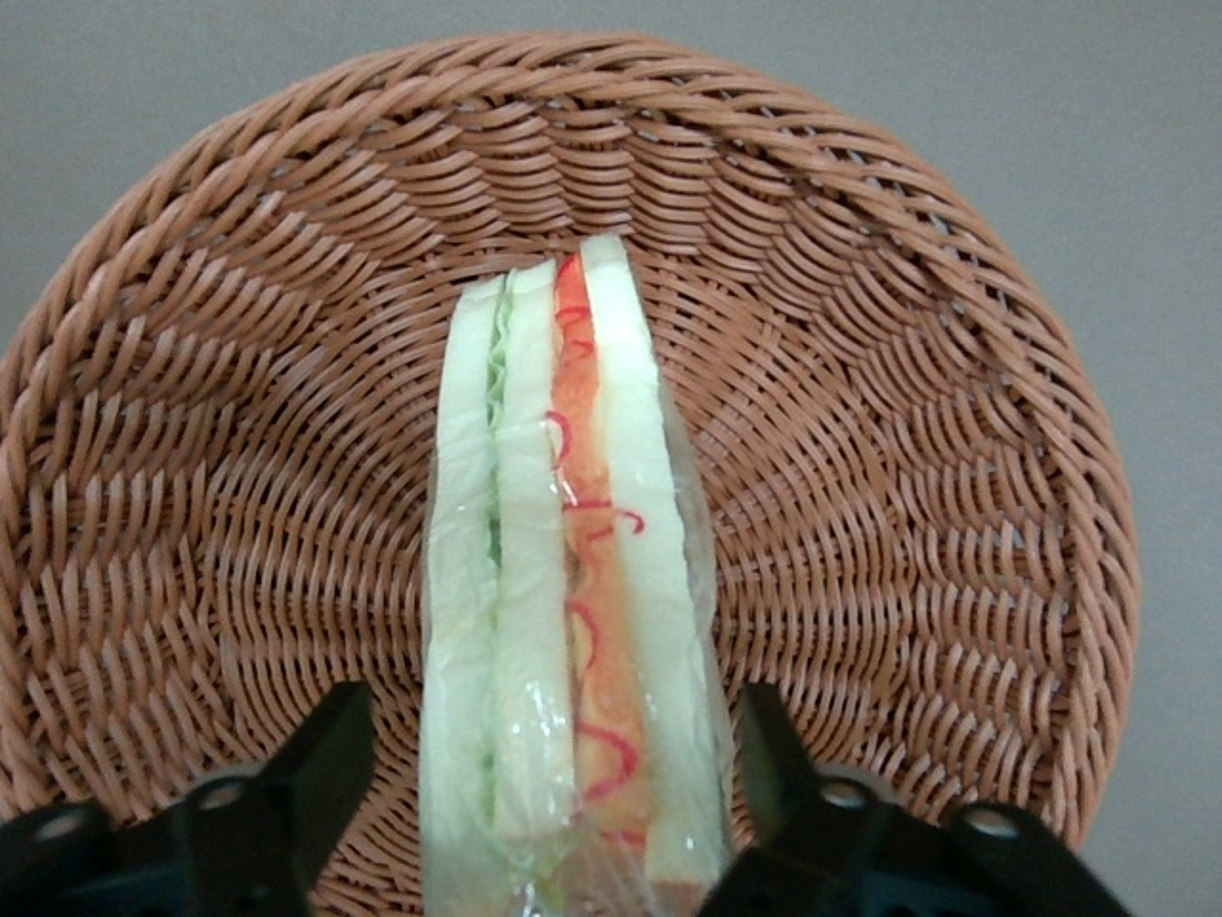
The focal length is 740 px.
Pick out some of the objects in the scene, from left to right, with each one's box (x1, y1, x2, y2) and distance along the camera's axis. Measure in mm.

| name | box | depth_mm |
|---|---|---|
| brown wicker basket | [0, 34, 1138, 913] | 215 |
| wrapped sandwich | [420, 237, 731, 917] | 113 |

